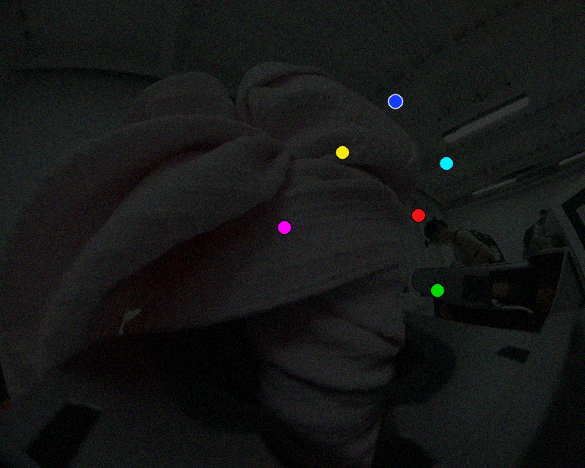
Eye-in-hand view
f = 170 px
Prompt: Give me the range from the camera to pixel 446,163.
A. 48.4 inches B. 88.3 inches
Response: B.

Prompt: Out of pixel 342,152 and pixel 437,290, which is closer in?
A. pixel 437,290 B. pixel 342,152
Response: B.

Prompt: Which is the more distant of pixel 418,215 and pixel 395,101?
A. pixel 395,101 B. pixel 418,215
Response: B.

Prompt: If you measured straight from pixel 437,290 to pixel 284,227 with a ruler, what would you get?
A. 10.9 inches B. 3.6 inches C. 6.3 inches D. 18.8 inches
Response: C.

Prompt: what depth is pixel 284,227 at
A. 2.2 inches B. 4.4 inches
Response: A.

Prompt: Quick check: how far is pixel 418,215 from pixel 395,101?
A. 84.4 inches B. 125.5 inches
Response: B.

